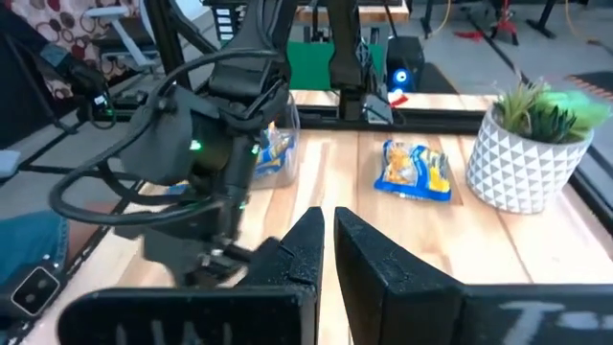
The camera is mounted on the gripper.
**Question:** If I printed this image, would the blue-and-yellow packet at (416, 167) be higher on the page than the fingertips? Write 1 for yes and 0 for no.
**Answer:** 1.

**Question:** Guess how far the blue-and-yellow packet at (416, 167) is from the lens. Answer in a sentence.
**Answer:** It's 49.8 centimeters away.

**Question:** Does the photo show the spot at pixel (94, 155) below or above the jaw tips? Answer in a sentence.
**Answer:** In the photo, the spot at pixel (94, 155) is above the jaw tips.

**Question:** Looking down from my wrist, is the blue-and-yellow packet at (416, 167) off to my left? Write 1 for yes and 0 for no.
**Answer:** 0

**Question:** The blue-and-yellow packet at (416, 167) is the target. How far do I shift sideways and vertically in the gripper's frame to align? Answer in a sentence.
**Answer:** Move the gripper 16.7 centimeters right and 11.3 centimeters down.

